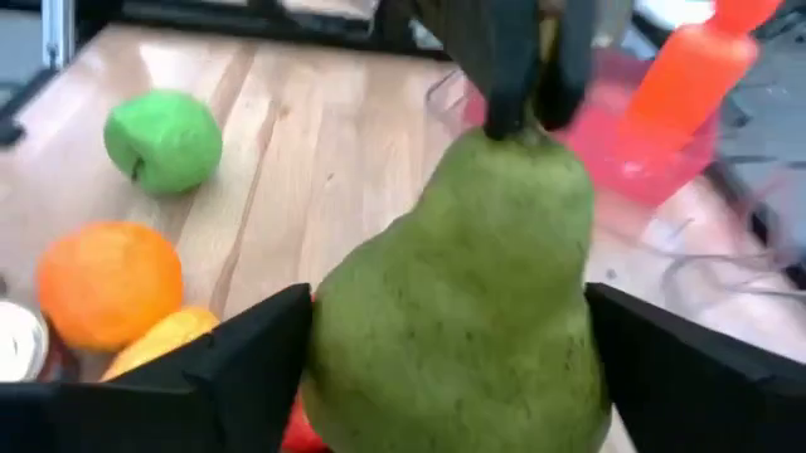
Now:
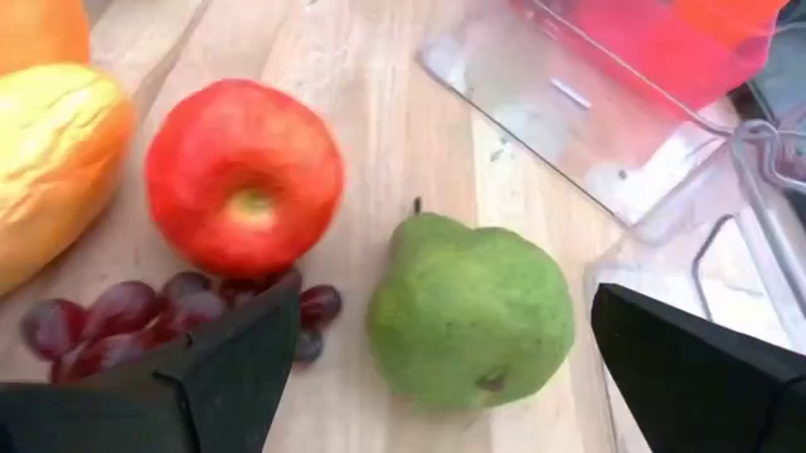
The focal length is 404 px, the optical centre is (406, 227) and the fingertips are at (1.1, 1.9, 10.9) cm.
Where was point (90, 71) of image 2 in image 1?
[192, 315]
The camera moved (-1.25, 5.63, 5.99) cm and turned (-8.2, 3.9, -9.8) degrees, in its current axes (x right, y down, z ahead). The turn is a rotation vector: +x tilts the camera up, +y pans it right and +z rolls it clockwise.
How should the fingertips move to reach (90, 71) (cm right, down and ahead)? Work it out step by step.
Same point in image 1: (192, 315)
Lens distortion: small
Corrected for the turn = (192, 315) rotated by (8.2, -3.9, 9.8) degrees = (152, 218)
Shift in y = 218 - 71 = 147 px
Pixels from centre = 218 - 227 = -9 px
Depth = (focal length · move down - pixels from centre · move ahead) / shift = (404 · 5.63 - (-9) · 5.99) / 147 = (2274.52 - (-53.91)) / 147 = 2328.43 / 147 = 15.8 cm
Right of the camera ≈ -12.6 cm
Down from the camera ≈ -6.2 cm
Offset = (right, down, depth) - fingertips = (-12.6, -6.2, 15.8) - (1.1, 1.9, 10.9) = (-13.7, -8.1, 4.9) cm
If I closed now, would that point be between the fingertips? no
